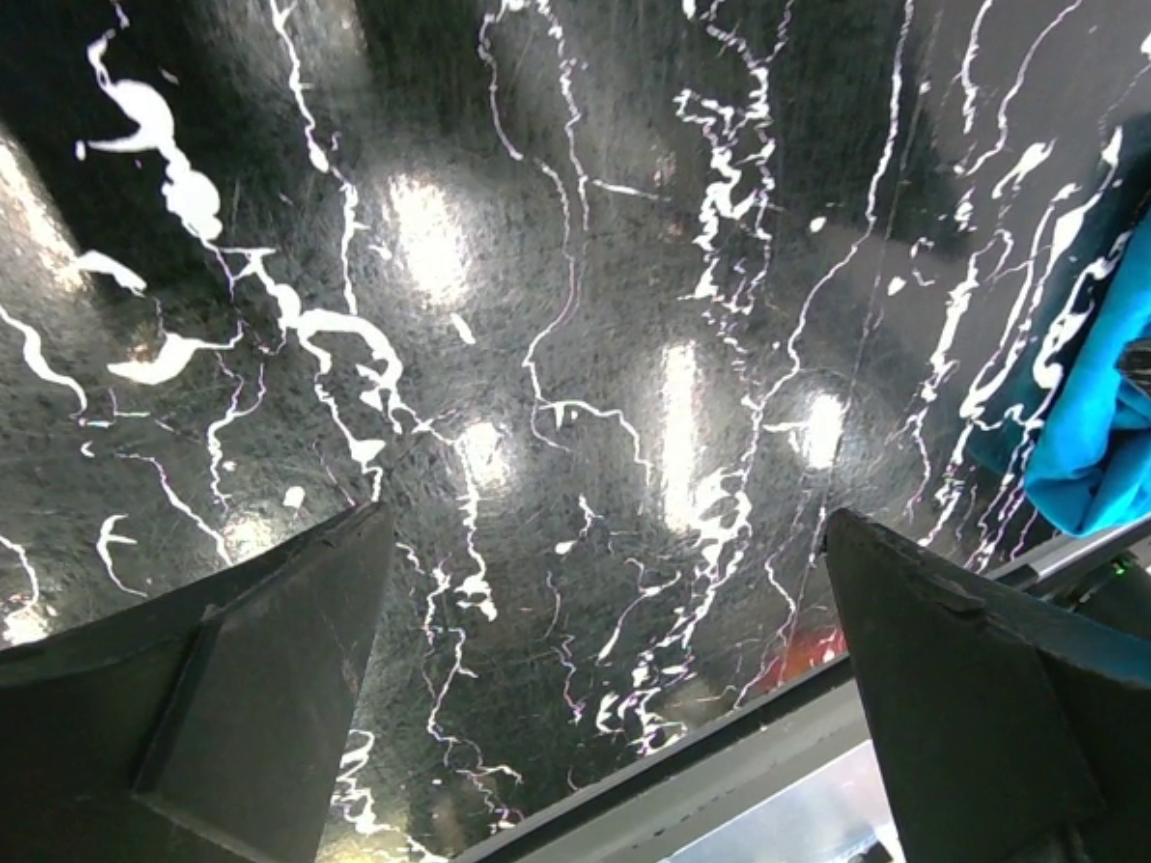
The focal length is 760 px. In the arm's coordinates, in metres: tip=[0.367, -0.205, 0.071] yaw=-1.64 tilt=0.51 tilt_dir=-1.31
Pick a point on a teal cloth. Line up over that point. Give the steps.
Teal cloth: pixel (1113, 458)
Spot straight below the gripper: (503, 363)
Offset right in the picture ≈ 0.281 m
Offset up in the picture ≈ -0.126 m
Picture right, in the arm's axes = (cos(yaw), sin(yaw)) = (cos(-1.64), sin(-1.64)) = (-0.069, -0.998)
Picture up, in the arm's axes = (-sin(yaw), cos(yaw)) = (0.998, -0.069)
Move = offset right * picture right + offset up * picture up = 0.281 * (-0.069, -0.998) + (-0.126) * (0.998, -0.069) = (-0.145, -0.272) m
New position = tip + move = (0.367, -0.205) + (-0.145, -0.272) = (0.222, -0.477) m
Distance to move = sqrt((-0.145)^2 + (-0.272)^2) = 0.308 m
Lined up already (within 0.02 m)? 0.308 >= 0.02, so no
